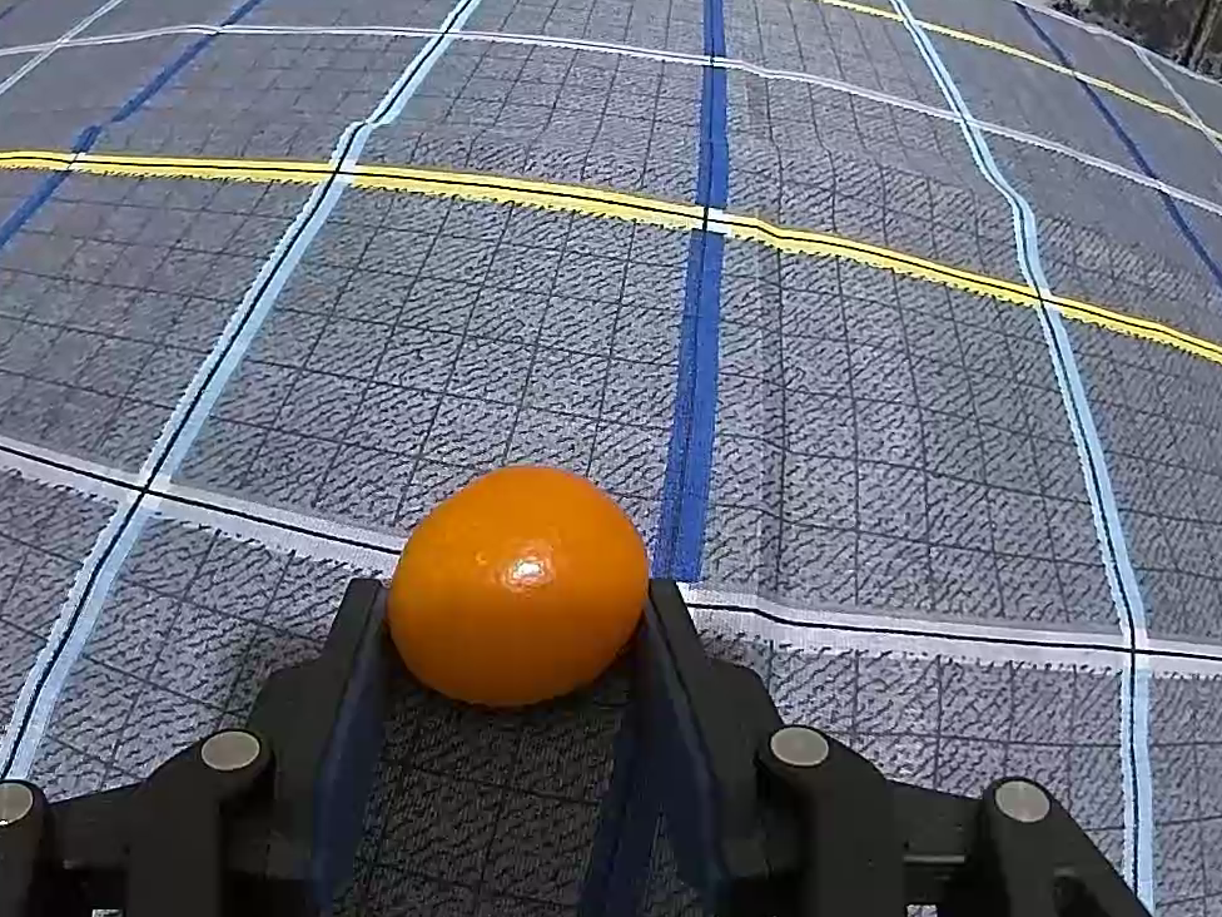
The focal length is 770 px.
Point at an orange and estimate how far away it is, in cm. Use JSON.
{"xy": [516, 588], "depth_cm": 9.9}
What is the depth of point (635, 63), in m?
0.258
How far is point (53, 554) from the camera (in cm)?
13.4
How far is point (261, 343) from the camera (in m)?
0.169
